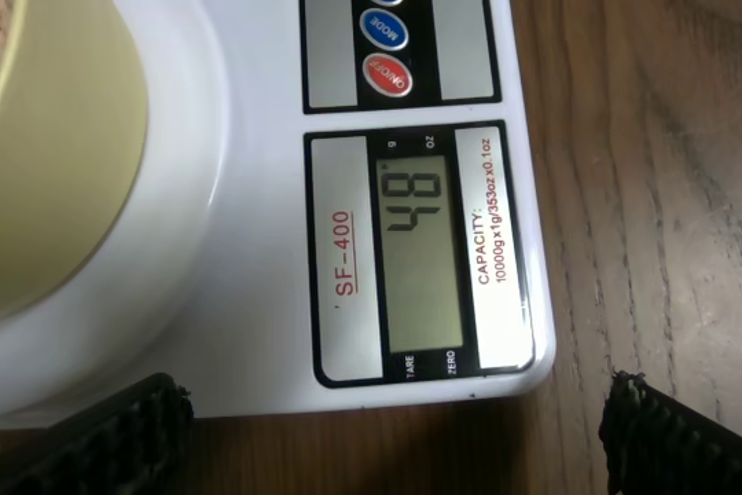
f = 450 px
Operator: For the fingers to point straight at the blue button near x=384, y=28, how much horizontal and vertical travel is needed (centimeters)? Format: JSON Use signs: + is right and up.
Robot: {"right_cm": -0.4, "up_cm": 7.3}
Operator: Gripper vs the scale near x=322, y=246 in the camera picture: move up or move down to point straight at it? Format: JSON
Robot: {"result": "up"}
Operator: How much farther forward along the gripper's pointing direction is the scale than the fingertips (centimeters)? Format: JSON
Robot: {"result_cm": 3.5}
